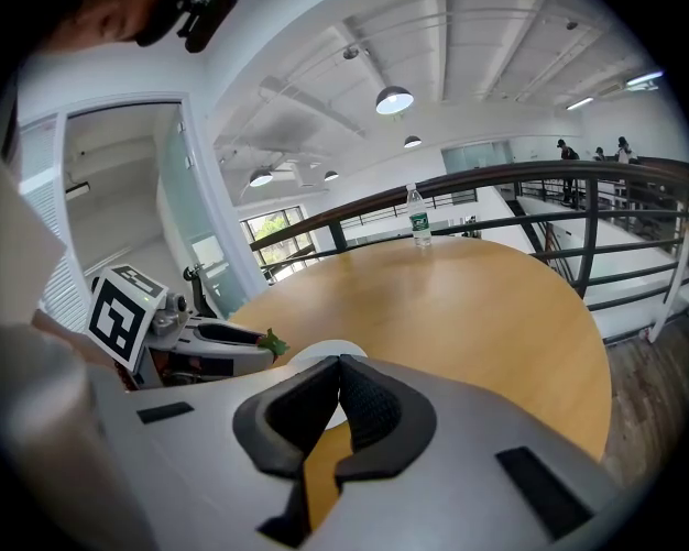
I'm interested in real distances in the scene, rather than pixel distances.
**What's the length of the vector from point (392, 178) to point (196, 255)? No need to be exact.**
About 630 centimetres apart.

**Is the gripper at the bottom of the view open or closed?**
The gripper is closed, with its fingertips touching.

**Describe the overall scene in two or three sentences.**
A gripper is held over a round wooden table in a bright indoor space with white walls and hanging lamps. A second gripper-like device is at the left, and some objects are on the table. Beyond the table is a railing, with a few people in the background.

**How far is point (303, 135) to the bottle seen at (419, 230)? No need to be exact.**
Estimated: 509 centimetres.

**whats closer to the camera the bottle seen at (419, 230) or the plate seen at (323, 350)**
I'd say the plate.

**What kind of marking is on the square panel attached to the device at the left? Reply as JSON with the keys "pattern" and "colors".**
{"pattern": "blocky square fiducial marker", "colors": ["black", "white"]}

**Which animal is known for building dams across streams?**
Beavers are known for building dams across streams.

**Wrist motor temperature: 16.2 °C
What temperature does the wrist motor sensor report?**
16.2 °C

